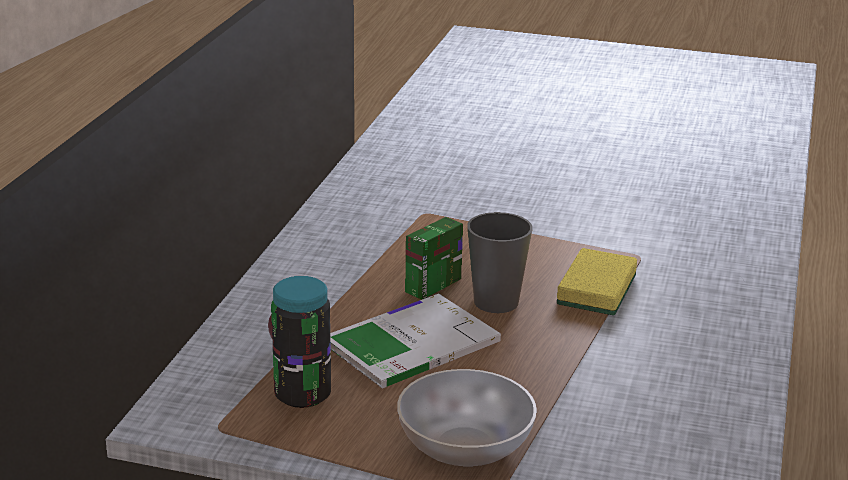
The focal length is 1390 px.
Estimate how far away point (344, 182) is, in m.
2.025
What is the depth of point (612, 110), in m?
2.298
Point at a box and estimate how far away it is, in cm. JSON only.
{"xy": [433, 257], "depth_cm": 170.2}
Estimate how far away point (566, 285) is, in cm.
170.1
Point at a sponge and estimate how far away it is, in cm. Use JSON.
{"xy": [597, 281], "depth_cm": 171.2}
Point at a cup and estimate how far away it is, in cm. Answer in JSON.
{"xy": [498, 259], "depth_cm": 164.4}
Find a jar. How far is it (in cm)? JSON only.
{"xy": [301, 341], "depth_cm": 145.4}
